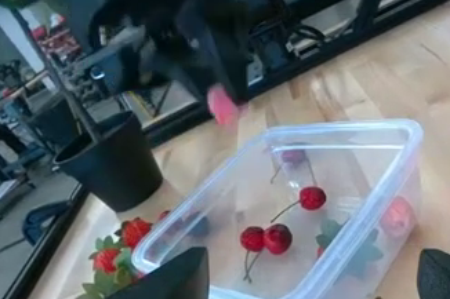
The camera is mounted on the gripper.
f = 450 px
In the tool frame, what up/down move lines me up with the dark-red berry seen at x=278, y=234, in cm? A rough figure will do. 10 down
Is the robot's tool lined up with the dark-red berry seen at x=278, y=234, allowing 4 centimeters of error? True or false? false
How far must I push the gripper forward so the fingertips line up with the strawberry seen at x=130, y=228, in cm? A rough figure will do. 32
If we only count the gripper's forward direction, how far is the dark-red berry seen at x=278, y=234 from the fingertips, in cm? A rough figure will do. 22
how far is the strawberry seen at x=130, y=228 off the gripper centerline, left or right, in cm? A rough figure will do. 16 to the left
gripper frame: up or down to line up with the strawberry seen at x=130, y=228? down
